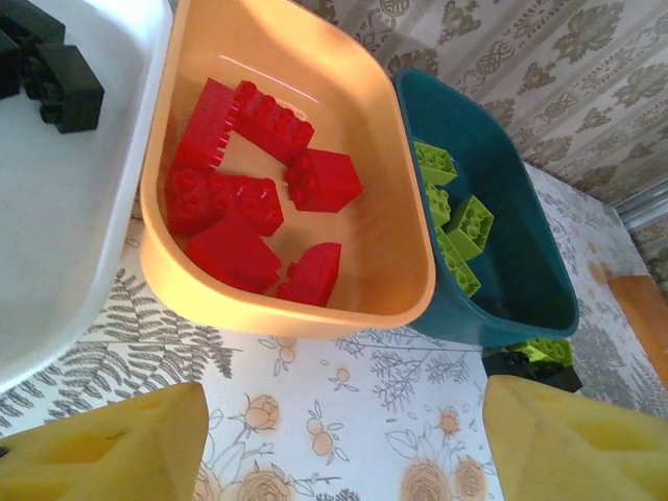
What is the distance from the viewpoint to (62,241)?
0.19 metres

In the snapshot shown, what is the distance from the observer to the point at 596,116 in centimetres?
55.5

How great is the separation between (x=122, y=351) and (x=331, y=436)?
119 millimetres

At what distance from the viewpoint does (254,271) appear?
0.21m

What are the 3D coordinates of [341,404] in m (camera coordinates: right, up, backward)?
(0.002, -0.091, -0.240)

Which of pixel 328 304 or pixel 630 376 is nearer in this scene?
pixel 328 304

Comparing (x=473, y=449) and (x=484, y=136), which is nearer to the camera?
(x=473, y=449)

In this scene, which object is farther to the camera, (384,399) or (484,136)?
(484,136)

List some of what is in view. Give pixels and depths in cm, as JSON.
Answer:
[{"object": "white container", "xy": [63, 230], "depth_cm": 19.6}, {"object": "teal container", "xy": [522, 287], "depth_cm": 36.2}]

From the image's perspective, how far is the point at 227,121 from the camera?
252 millimetres

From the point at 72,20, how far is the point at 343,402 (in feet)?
0.90

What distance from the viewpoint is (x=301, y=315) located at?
0.17 metres

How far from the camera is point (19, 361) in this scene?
11.3 centimetres

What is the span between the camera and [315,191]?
0.890 ft

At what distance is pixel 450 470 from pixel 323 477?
9.7cm

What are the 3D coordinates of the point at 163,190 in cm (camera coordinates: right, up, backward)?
(-9.7, 3.4, -22.7)

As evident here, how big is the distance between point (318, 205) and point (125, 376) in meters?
0.16

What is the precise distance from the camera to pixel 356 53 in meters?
0.32
